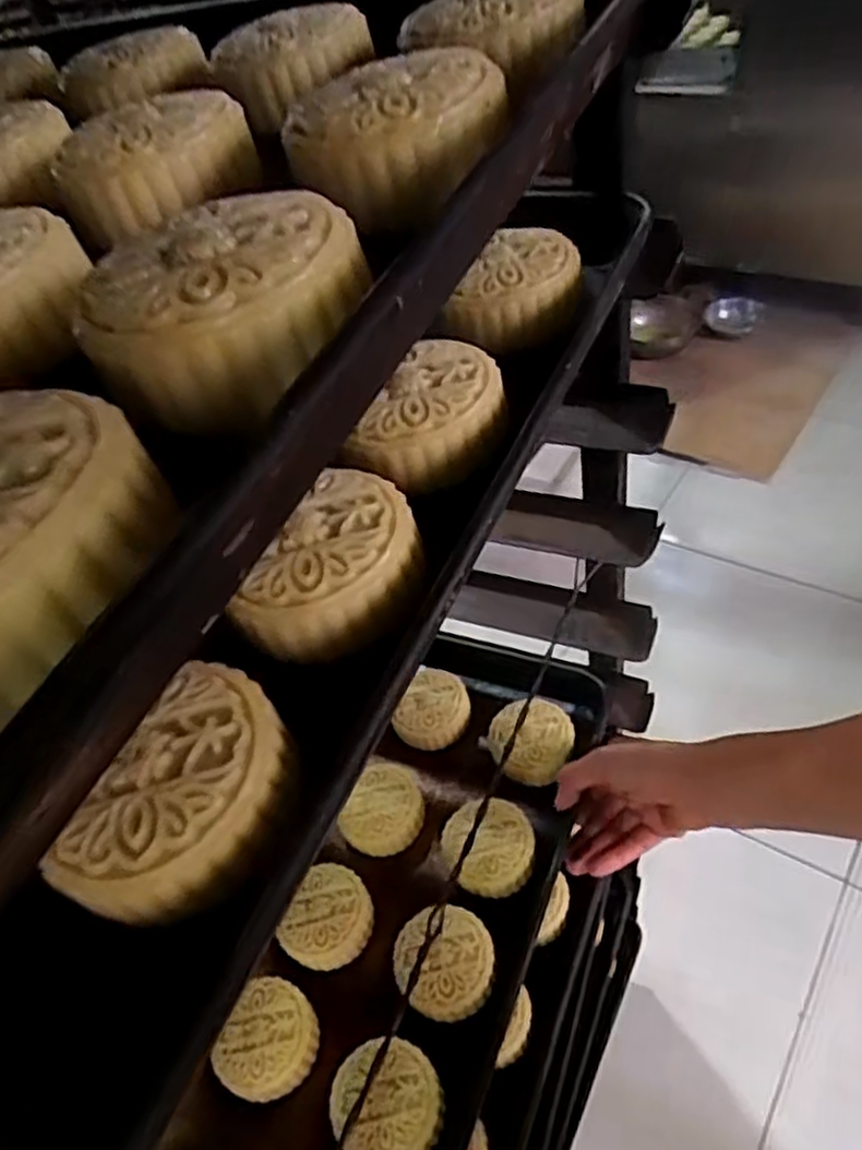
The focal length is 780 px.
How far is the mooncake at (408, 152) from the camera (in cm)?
22.8
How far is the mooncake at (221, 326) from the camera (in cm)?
17.6
